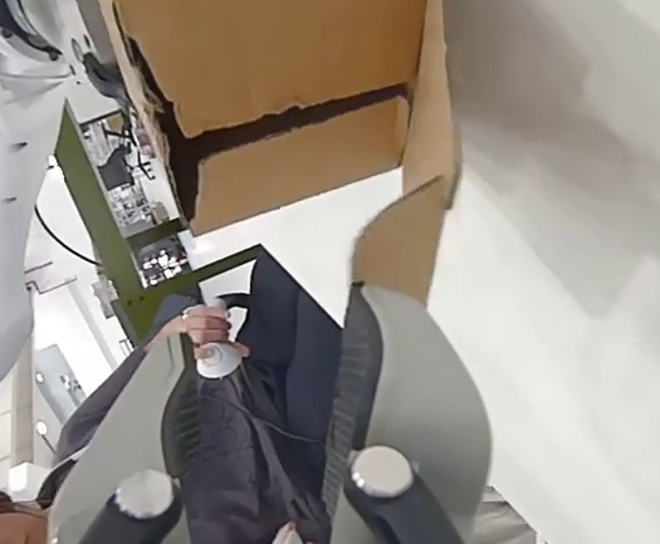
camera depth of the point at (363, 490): 0.078 m.
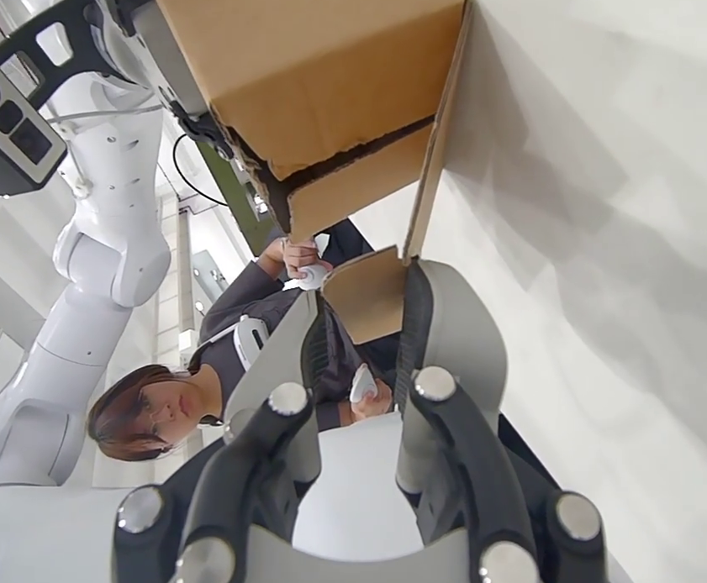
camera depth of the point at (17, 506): 0.385 m.
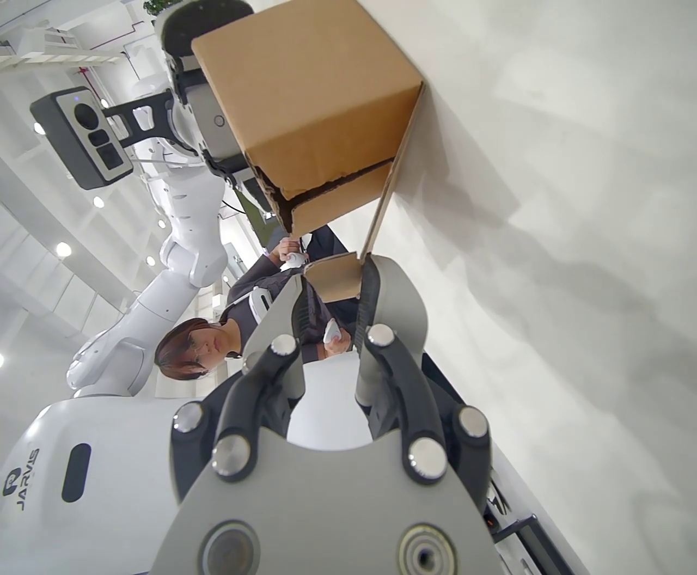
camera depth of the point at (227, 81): 0.102 m.
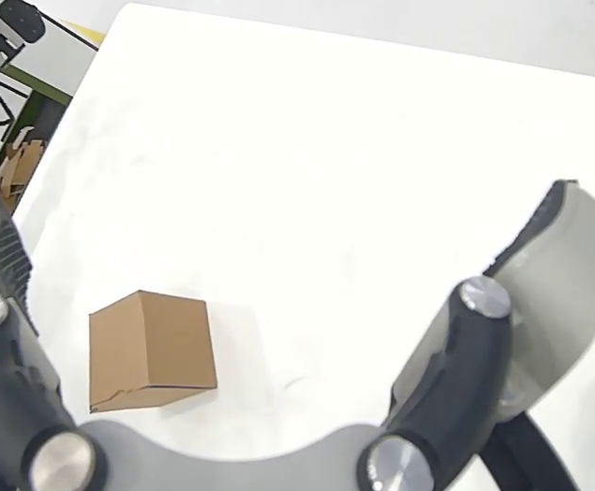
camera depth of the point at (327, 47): 0.428 m.
